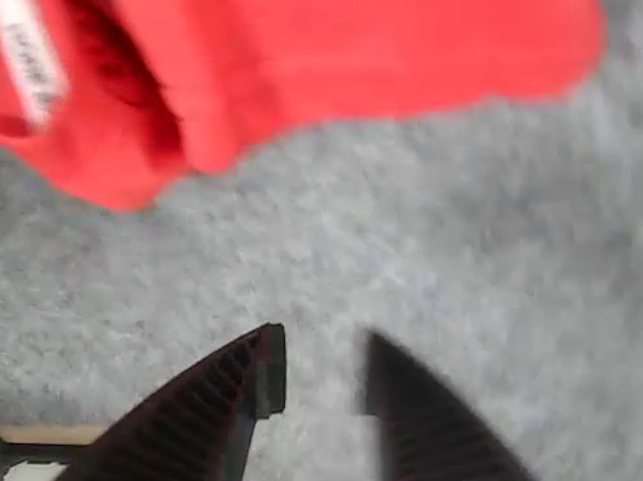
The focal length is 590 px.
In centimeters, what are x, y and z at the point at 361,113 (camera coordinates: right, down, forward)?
(1.1, -3.5, 16.1)

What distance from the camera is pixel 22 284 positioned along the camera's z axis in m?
0.205

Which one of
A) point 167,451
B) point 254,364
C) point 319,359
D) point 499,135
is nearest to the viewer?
point 167,451

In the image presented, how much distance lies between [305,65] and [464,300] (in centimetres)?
9.6

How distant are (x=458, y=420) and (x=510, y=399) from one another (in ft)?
0.430

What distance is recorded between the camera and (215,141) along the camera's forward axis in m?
0.149

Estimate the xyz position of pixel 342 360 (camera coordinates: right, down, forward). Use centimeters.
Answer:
(0.8, 4.4, 21.4)

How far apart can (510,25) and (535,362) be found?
123 mm

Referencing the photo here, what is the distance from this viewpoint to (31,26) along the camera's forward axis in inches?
4.87

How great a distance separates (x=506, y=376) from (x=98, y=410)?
6.30 inches

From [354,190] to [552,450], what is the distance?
0.137 meters

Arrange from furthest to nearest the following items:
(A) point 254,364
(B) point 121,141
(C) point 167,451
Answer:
(B) point 121,141 → (A) point 254,364 → (C) point 167,451

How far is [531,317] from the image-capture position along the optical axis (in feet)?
0.651

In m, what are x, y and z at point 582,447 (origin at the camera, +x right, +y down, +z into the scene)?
(0.102, 0.081, 0.228)

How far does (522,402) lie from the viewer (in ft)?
0.717

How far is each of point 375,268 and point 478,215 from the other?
37mm

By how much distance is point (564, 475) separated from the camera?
9.33 inches

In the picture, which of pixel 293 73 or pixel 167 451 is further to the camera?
pixel 293 73

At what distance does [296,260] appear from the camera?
0.194 m

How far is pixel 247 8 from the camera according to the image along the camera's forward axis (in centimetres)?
13.7

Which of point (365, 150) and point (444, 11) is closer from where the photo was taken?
point (444, 11)

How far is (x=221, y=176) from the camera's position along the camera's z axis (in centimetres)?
18.0

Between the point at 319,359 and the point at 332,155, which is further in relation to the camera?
the point at 319,359
